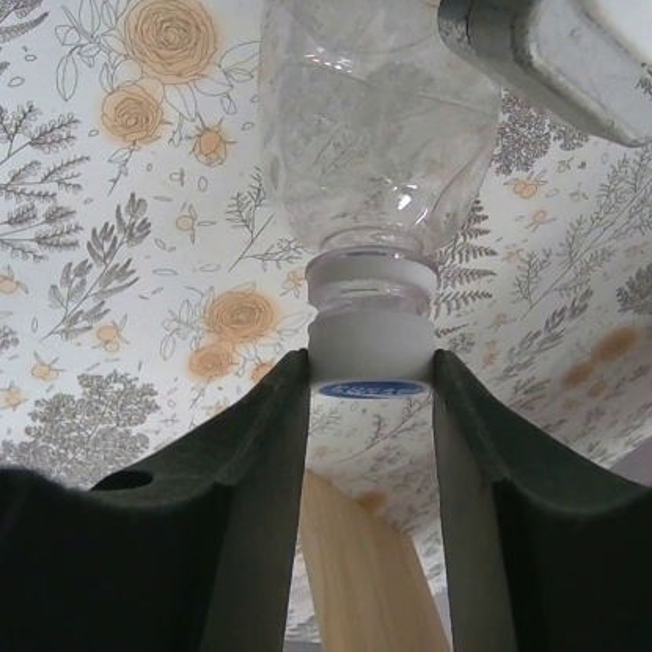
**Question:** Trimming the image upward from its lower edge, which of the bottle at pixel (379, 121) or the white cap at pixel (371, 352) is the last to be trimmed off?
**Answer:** the bottle

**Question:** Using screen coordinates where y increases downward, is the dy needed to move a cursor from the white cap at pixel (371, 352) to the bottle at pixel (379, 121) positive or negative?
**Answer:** negative

